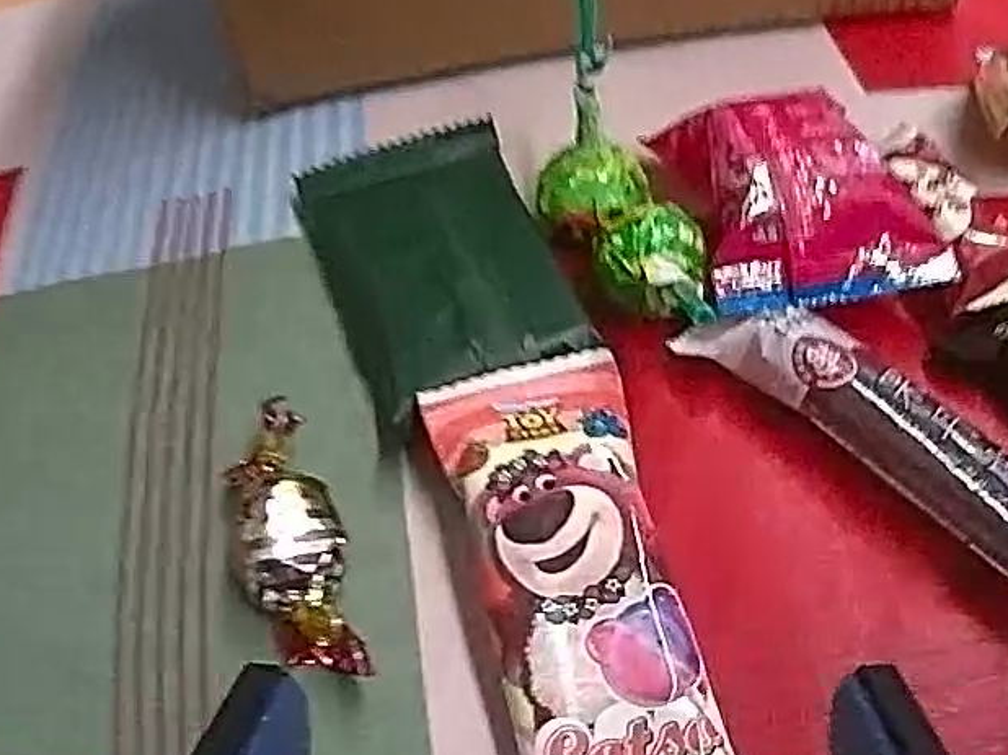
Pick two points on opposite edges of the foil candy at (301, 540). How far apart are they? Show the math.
Actual span: about 2.2 cm
Edge pixels: (230, 555), (346, 532)
Apparent span = sqrt((346 - 230)^2 + (555 - 532)^2) = 118 px
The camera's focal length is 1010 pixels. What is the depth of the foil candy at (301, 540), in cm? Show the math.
Distance = focal length * actual span / apparent span = 1010 * 2.2 / 118 = 18.8 cm
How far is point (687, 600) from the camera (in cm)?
18.4
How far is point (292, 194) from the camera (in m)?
0.251
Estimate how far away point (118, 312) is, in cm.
22.9
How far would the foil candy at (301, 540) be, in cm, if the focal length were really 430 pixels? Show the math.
Distance = focal length * actual span / apparent span = 430 * 2.2 / 118 = 8.0 cm
